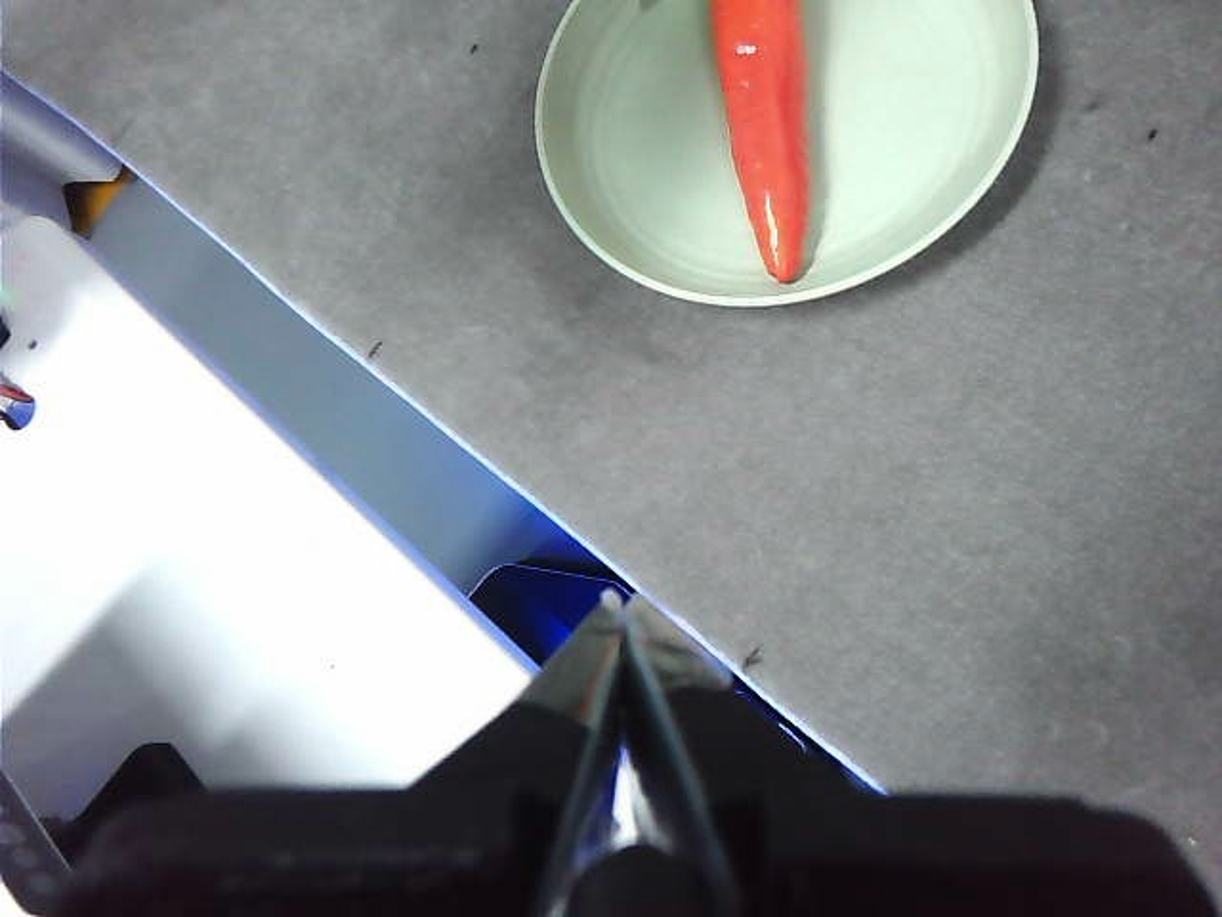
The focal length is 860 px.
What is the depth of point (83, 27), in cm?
50.3
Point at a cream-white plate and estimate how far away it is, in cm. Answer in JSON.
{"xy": [923, 85], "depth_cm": 34.7}
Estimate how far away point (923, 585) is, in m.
0.31
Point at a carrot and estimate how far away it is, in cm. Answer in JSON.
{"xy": [757, 33], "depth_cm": 33.7}
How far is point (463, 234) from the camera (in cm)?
39.6
